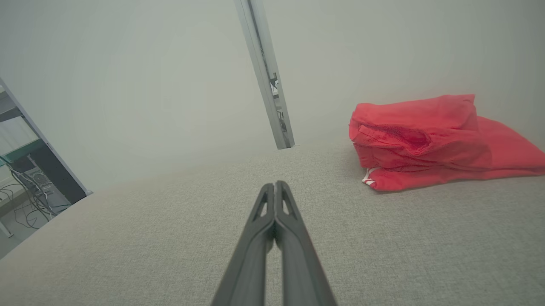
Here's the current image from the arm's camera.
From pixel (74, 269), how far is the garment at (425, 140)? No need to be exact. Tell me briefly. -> It comes to 505 mm.
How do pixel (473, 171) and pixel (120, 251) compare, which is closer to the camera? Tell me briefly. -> Should be pixel (473, 171).
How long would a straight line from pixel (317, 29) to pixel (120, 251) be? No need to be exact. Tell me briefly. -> roughly 705 mm
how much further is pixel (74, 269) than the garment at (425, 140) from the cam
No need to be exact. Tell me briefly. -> Approximately 59 mm.
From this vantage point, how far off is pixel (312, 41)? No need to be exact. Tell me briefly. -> Around 620 mm.
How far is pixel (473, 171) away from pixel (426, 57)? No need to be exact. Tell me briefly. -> Roughly 546 mm in a straight line.
